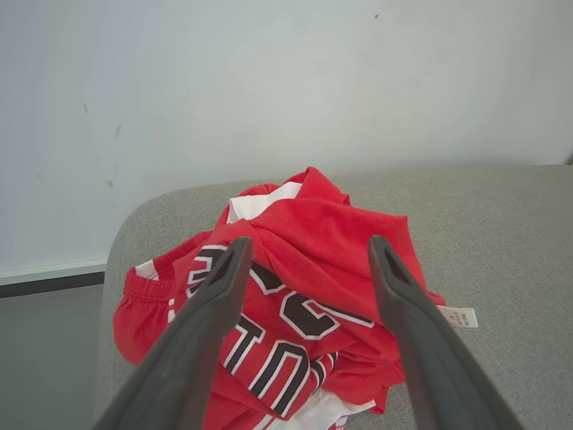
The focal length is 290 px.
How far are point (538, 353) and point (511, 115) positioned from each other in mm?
531

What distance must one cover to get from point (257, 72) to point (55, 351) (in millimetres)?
572

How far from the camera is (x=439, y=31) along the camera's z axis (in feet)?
1.376

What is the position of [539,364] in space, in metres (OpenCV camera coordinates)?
(0.210, 0.123, 0.201)

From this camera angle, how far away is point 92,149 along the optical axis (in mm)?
453

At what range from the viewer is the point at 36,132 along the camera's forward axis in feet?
1.385

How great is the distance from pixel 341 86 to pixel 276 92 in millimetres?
103

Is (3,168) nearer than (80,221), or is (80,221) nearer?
(3,168)

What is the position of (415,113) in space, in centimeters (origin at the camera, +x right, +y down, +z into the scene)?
(23.4, -18.5, 51.1)

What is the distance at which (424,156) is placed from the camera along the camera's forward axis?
22.94 inches

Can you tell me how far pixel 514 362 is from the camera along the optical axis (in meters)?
0.202

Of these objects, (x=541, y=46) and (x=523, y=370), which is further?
(x=541, y=46)

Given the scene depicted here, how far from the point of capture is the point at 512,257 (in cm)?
28.4

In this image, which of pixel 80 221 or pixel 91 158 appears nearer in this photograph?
pixel 91 158

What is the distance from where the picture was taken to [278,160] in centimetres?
53.0

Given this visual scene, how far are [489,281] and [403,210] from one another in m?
0.120

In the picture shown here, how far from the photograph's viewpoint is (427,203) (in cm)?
34.5

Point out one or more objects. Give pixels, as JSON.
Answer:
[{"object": "jersey", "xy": [290, 322]}]
